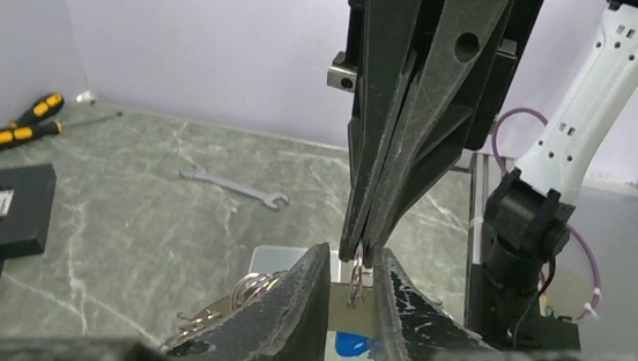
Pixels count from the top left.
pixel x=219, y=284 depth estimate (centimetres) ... 58.5
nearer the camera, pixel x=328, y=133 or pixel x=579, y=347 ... pixel x=579, y=347
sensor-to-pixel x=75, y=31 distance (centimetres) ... 91.0
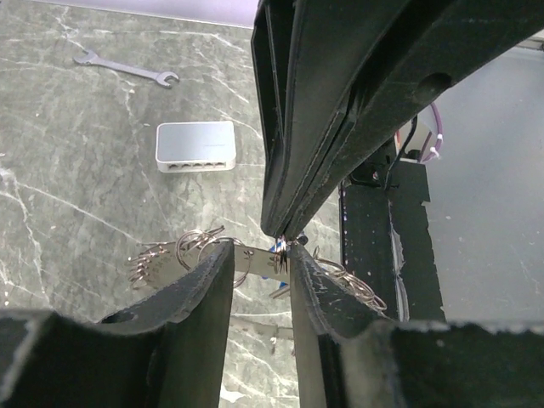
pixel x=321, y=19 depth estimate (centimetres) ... 7.5
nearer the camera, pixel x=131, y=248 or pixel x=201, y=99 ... pixel x=131, y=248
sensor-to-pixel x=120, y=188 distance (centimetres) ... 47.2
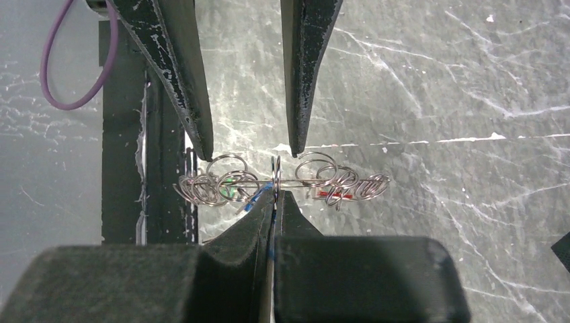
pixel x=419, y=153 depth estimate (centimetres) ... 40.2
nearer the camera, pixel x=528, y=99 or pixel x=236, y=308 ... pixel x=236, y=308
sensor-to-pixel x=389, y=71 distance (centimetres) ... 41.3
